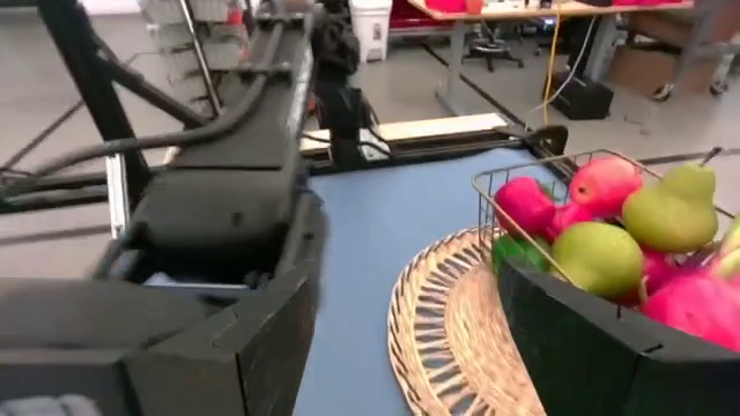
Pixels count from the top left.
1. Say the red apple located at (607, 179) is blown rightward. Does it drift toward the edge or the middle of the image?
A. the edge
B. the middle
A
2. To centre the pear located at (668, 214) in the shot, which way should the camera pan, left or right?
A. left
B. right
B
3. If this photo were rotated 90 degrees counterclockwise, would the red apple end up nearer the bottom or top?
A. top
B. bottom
A
